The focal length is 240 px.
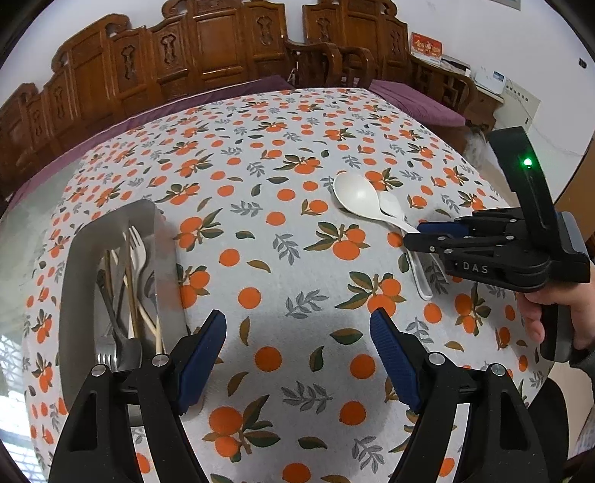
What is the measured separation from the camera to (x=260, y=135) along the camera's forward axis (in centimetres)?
38.0

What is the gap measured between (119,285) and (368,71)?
2.879ft

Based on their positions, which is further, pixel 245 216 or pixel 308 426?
pixel 245 216

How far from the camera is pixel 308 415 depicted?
142 millimetres

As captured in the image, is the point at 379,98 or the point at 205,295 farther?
the point at 379,98

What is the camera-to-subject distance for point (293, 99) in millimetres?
506

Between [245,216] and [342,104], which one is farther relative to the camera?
[342,104]

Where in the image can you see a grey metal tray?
(72, 259)

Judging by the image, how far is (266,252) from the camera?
0.232 metres

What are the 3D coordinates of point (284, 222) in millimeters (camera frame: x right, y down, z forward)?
(-14, -20, 256)

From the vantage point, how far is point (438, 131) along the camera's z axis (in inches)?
33.33

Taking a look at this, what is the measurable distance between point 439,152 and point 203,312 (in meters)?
0.476

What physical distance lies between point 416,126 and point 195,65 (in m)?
1.056

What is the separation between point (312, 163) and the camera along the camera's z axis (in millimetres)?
325

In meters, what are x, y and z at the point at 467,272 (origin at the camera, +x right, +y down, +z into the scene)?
(0.122, 0.021, 0.135)

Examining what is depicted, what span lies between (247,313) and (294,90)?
60.2 centimetres

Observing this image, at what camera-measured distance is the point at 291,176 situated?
305 mm

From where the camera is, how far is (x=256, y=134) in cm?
38.4
